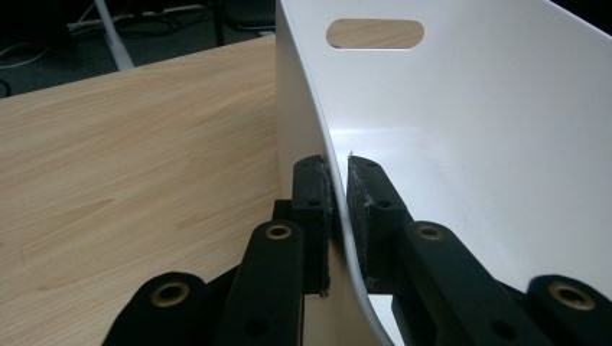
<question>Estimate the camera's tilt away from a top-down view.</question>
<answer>43 degrees.</answer>
